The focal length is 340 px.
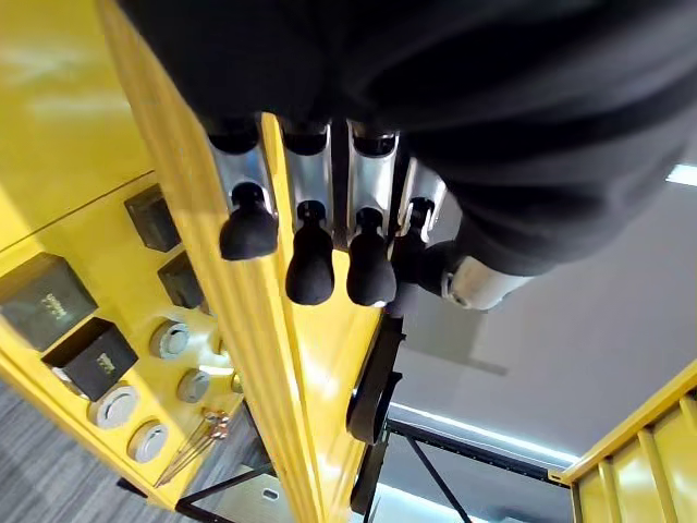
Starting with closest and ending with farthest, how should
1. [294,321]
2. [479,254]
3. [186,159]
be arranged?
[479,254] < [186,159] < [294,321]

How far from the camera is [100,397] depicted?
614mm

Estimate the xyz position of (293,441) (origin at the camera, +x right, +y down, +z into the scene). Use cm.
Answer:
(-6.1, 16.1, 34.1)

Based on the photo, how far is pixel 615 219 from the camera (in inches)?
2.60

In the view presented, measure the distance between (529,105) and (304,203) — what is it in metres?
0.084

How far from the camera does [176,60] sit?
7.3cm

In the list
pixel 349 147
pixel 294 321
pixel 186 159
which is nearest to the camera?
pixel 349 147

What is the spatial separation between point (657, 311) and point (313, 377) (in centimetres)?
96.9

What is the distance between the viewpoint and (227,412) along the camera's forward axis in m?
1.148

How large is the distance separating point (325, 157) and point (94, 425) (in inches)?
31.62

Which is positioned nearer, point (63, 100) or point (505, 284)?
point (505, 284)

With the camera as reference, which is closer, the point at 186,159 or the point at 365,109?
the point at 365,109

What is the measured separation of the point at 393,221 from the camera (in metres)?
0.145

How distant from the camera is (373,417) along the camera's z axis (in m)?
0.517

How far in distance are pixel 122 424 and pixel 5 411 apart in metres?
0.237

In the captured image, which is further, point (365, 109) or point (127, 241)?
point (127, 241)

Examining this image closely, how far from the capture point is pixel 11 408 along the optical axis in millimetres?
697

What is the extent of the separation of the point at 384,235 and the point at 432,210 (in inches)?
1.12

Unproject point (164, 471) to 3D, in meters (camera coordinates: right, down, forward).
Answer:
(-0.507, 0.510, 0.912)

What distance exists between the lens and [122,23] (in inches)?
4.94

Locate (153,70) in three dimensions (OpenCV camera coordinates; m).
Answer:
(-0.078, -0.082, 0.132)

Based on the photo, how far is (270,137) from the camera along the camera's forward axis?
14.5cm

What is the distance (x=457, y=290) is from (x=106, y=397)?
2.556 ft
